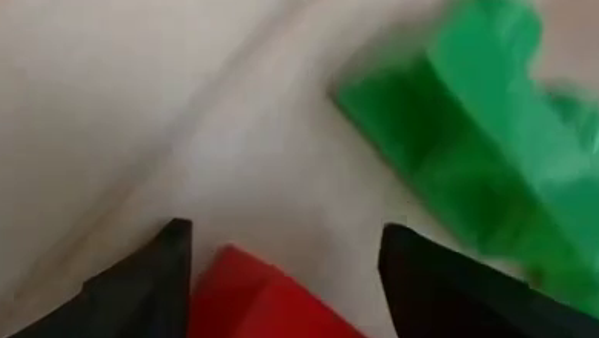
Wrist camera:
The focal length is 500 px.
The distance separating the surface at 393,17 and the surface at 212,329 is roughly 0.08 m.
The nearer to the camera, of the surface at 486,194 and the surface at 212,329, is the surface at 212,329.
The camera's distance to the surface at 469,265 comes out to 0.09 m.
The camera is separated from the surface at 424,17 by 0.12 m.
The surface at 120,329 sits 0.06 m from the camera.
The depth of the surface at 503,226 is 0.12 m.
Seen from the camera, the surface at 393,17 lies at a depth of 0.12 m.
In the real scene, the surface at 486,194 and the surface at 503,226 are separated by 0.01 m, point to point.
